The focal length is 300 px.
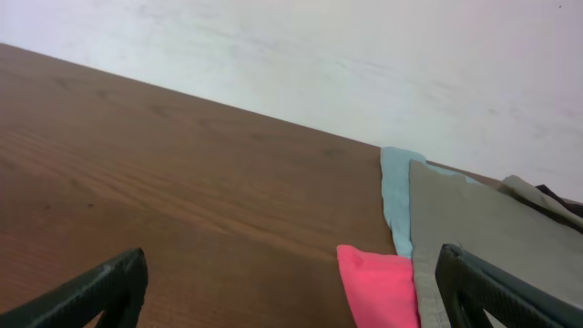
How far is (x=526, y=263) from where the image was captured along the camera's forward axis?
0.370 meters

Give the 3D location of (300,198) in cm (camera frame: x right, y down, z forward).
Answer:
(1.6, 4.9, 40.9)

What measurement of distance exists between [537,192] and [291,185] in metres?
0.413

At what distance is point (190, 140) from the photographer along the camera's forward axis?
474 millimetres

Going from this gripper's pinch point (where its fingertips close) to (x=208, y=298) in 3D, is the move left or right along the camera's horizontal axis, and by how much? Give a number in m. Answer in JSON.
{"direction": "left", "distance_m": 0.071}

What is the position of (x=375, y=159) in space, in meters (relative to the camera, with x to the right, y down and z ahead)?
(0.165, -0.005, 0.561)

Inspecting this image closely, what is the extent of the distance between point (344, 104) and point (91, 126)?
438 millimetres

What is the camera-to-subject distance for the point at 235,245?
314 millimetres

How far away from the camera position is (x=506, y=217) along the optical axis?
0.445m

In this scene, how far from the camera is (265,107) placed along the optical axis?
0.618 meters

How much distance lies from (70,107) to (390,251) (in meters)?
0.538

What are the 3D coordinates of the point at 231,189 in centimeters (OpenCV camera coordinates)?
(-7.6, 3.6, 39.2)

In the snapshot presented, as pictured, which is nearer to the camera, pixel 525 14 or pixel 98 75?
pixel 525 14

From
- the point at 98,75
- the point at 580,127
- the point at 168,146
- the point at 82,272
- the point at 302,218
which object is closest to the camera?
the point at 82,272

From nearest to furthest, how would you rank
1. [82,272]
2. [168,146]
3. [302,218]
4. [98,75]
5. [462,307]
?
[462,307] < [82,272] < [302,218] < [168,146] < [98,75]

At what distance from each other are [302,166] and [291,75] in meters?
0.201

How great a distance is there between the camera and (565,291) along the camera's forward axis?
13.69 inches

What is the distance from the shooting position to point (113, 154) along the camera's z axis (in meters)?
0.400

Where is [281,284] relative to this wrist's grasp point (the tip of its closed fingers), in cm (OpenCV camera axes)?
(-0.7, 8.3, 19.1)

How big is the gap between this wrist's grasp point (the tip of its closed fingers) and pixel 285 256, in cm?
23.1

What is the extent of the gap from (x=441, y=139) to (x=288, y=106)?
1.026 feet

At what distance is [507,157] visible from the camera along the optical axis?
1.891 ft

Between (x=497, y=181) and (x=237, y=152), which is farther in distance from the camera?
(x=497, y=181)

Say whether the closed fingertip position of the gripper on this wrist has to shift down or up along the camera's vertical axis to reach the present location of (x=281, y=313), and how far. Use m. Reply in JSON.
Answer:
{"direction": "down", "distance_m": 0.099}

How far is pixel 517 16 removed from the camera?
473 mm

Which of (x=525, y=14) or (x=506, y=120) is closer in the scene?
(x=525, y=14)

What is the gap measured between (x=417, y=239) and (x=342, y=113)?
0.302m
